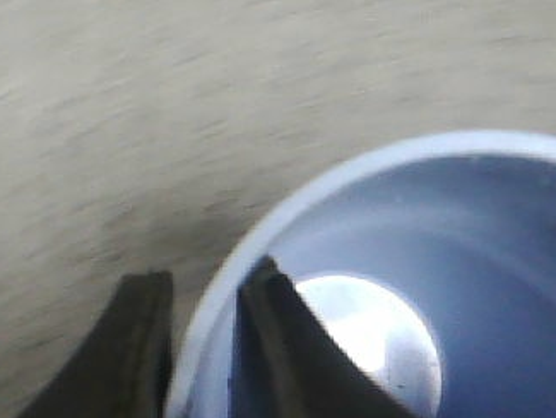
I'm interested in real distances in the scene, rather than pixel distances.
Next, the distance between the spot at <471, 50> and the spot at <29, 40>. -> About 14.6 centimetres.
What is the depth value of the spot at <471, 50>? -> About 28.7 centimetres.
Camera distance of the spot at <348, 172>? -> About 11.9 centimetres.
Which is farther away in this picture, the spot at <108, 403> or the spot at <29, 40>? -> The spot at <29, 40>.
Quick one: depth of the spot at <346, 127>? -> About 27.0 centimetres.
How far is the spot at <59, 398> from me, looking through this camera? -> About 8.5 centimetres.
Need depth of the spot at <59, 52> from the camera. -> About 25.8 centimetres.
